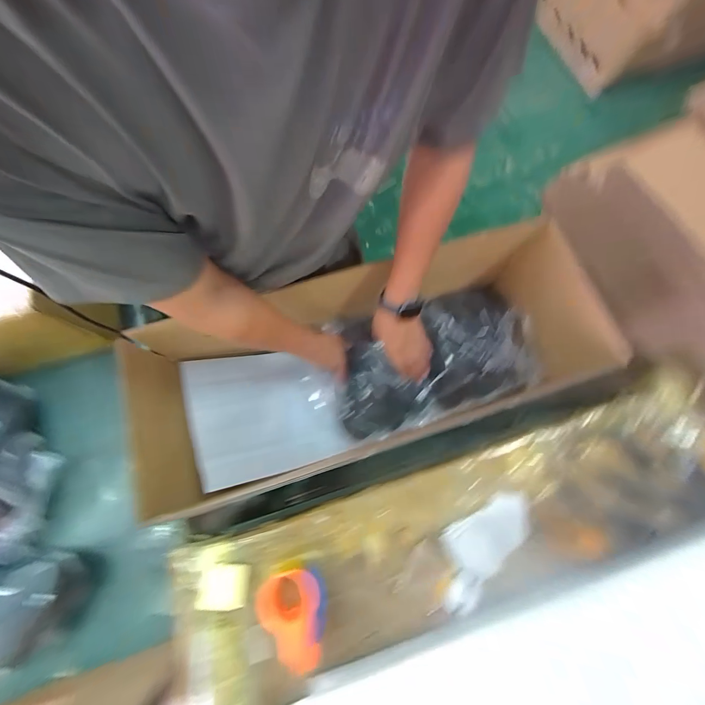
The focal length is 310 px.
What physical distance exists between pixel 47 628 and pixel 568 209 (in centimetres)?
135.1

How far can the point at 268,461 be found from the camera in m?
0.633

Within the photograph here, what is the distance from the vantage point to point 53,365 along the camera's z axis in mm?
883

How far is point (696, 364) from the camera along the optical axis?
2.104ft

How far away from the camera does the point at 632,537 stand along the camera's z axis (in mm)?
588

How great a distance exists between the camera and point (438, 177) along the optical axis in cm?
40.7

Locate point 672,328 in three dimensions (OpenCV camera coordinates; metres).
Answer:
(0.665, -0.049, 0.651)

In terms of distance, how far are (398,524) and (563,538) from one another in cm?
33.1

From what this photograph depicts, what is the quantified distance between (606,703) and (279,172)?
1571mm

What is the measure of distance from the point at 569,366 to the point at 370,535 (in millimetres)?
519

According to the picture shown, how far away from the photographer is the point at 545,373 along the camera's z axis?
68.8 cm

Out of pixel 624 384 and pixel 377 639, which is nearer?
pixel 377 639

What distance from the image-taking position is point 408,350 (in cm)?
61.7

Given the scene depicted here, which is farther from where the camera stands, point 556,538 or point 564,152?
point 564,152

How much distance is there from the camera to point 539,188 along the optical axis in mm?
1720

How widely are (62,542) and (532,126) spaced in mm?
2534

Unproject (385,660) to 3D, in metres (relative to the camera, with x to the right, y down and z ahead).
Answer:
(0.057, 0.531, 0.541)

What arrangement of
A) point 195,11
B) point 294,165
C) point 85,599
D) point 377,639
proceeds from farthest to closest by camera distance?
point 85,599 > point 377,639 > point 294,165 > point 195,11

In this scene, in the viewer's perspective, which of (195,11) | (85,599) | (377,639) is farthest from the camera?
(85,599)

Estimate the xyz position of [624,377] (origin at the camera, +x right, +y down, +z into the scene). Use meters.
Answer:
(0.607, 0.057, 0.701)

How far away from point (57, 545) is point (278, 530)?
444 mm

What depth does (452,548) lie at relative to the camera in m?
0.580

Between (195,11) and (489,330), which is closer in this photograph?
(195,11)
